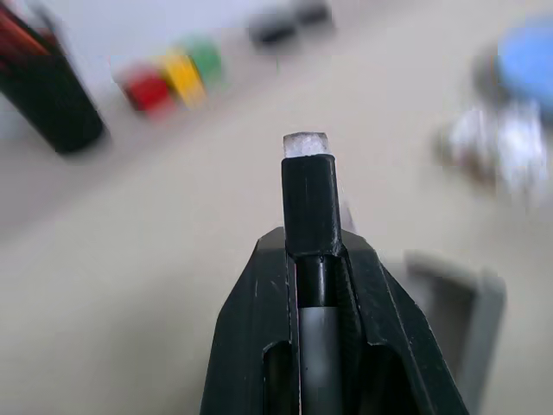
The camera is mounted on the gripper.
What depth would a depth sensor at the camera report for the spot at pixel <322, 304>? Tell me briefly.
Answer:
It's roughly 0.073 metres from the lens.
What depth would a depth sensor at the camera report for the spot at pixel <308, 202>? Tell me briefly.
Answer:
It's roughly 0.081 metres from the lens.
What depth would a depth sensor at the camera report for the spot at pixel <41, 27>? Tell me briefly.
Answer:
It's roughly 0.308 metres from the lens.
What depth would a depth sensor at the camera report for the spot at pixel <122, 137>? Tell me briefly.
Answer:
It's roughly 0.392 metres from the lens.
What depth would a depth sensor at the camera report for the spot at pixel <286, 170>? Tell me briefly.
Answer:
It's roughly 0.084 metres from the lens.
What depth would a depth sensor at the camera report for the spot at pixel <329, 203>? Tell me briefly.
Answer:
It's roughly 0.080 metres from the lens.
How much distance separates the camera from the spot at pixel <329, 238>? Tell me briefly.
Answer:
It's roughly 0.078 metres from the lens.
